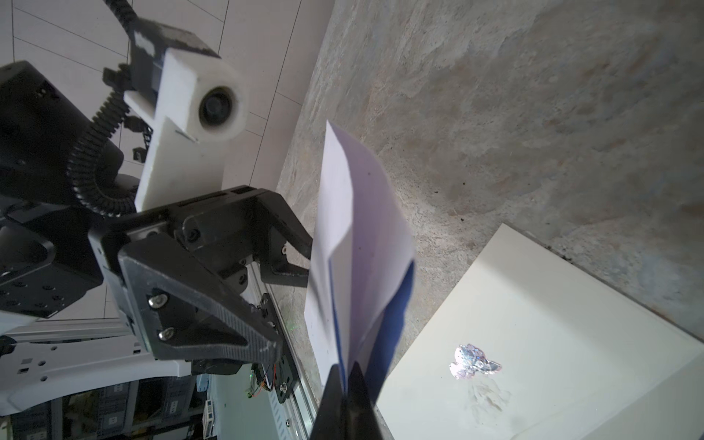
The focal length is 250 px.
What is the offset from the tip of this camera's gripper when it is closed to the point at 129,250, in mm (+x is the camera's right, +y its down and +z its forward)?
(-92, -45, 15)

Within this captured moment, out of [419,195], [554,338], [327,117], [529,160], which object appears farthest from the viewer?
[327,117]

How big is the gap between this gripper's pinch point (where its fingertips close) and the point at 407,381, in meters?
0.188

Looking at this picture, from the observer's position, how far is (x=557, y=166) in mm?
175

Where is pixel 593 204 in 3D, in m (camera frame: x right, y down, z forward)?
(0.164, -0.020, 0.158)

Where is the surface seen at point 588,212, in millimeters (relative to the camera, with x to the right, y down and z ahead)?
(162, -15, 160)

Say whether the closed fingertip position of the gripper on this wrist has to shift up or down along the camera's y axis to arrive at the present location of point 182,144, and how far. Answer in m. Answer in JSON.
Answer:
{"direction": "up", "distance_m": 0.095}

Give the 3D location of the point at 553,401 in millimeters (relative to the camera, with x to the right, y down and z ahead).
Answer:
(141, 100, 161)

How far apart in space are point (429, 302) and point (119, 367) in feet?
1.297

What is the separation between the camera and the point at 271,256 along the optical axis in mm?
184

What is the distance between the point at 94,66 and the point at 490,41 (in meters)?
0.602

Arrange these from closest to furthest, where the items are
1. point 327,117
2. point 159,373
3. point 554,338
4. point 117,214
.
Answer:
1. point 117,214
2. point 554,338
3. point 159,373
4. point 327,117

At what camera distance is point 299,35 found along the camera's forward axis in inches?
20.65

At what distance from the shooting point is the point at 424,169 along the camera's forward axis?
264 millimetres

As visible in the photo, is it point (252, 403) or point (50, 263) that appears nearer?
point (50, 263)

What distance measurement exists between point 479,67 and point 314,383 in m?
0.421

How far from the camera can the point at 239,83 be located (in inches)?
4.61

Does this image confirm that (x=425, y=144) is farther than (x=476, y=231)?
Yes

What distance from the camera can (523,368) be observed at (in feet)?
0.574

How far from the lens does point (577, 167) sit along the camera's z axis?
167 millimetres

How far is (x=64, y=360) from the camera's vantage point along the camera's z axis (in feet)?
0.974

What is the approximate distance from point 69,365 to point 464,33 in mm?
563

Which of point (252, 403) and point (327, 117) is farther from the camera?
point (252, 403)

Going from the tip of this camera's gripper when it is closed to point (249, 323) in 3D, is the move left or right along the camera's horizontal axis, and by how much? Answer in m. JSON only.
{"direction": "left", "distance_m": 0.038}

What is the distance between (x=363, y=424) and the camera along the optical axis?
63 mm

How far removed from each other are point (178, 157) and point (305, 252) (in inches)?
3.31
